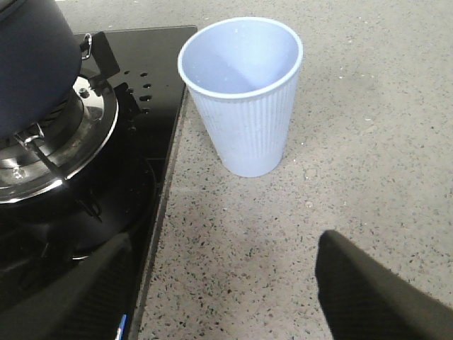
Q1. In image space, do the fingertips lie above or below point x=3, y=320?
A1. above

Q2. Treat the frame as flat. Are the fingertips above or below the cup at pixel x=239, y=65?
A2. below

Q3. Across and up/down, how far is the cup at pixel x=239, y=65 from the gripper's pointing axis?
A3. right 1.0 centimeters / up 4.6 centimeters

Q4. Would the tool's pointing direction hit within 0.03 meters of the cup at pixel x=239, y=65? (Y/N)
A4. N

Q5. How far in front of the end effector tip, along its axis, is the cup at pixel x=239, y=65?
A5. 18.7 centimeters

